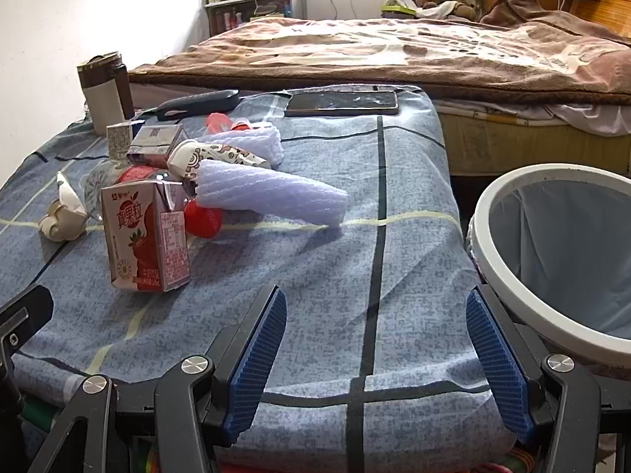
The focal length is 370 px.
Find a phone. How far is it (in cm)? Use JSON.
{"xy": [314, 102], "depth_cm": 50.3}
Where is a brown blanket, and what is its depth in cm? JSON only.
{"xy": [527, 55], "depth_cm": 123.0}
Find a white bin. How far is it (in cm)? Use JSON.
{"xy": [592, 259], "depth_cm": 35.0}
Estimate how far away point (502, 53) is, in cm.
122.1
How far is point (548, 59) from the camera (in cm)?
118.0
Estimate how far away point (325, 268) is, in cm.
23.5
